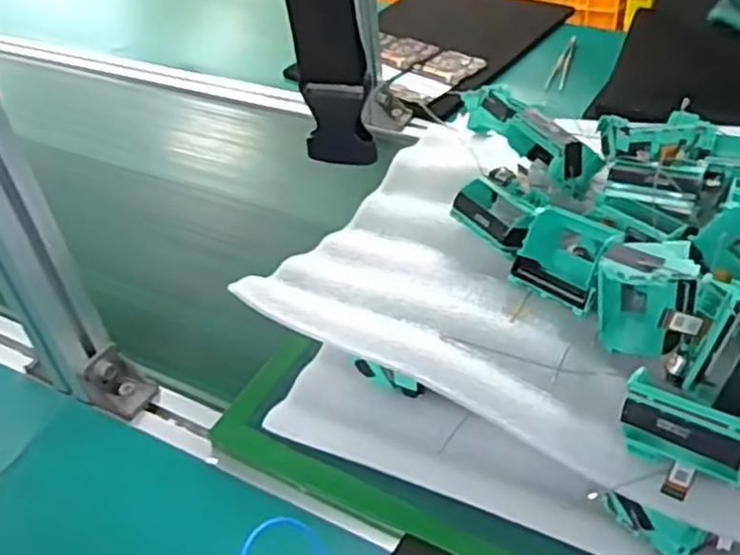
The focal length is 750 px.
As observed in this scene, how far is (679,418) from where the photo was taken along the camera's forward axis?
1.223 feet

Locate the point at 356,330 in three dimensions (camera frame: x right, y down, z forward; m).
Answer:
(-0.009, 0.036, 0.511)

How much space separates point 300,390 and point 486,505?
0.501ft

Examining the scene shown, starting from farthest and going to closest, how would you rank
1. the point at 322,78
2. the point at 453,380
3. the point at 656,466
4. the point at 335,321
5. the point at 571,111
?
1. the point at 571,111
2. the point at 335,321
3. the point at 453,380
4. the point at 656,466
5. the point at 322,78

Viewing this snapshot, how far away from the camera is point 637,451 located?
419mm

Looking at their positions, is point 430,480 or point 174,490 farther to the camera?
point 174,490

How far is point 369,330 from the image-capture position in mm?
509

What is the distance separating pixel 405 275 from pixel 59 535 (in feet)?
1.49

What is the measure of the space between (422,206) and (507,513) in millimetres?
281

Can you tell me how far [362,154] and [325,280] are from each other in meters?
0.28

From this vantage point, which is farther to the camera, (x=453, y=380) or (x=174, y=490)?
(x=174, y=490)

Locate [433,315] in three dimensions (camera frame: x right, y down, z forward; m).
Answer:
(0.044, 0.026, 0.512)

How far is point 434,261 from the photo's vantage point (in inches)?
23.40

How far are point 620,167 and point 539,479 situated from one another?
22.5cm

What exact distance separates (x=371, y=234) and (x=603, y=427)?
27.3cm

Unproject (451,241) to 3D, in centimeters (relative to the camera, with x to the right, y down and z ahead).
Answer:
(6.7, -2.9, 60.7)

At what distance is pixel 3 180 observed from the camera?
0.47 metres

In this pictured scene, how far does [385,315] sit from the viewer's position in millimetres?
524

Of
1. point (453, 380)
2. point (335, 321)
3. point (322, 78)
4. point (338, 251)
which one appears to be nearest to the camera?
point (322, 78)

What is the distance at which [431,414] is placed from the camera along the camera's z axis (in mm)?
511

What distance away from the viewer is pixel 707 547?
1.375 feet

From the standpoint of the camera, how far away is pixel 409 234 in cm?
63.1

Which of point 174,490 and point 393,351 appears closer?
point 393,351
